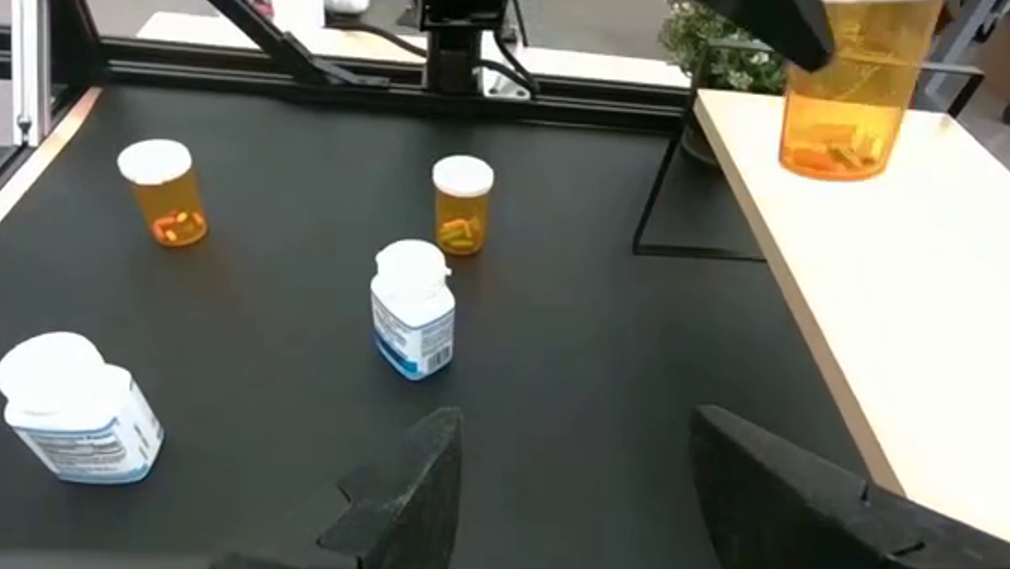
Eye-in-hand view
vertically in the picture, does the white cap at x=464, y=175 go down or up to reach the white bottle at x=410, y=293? Down
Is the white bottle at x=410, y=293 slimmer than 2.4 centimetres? No
